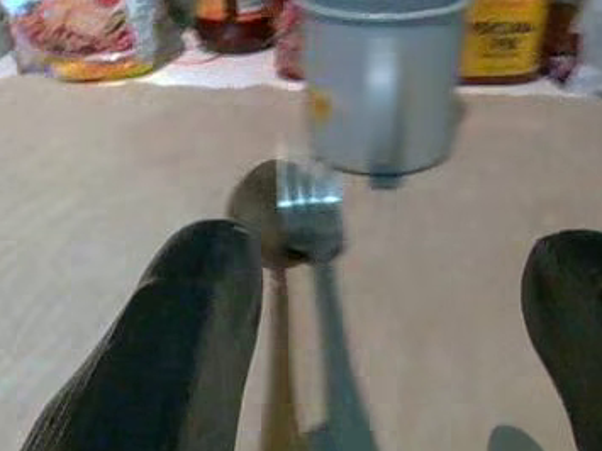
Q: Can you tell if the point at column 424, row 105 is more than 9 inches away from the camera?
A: Yes
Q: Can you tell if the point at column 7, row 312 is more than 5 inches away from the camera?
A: Yes
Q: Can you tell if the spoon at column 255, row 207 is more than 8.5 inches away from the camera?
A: Yes
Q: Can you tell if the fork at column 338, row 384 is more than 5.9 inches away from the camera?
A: Yes
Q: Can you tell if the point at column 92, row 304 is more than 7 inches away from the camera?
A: Yes
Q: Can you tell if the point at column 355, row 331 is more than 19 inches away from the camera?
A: No
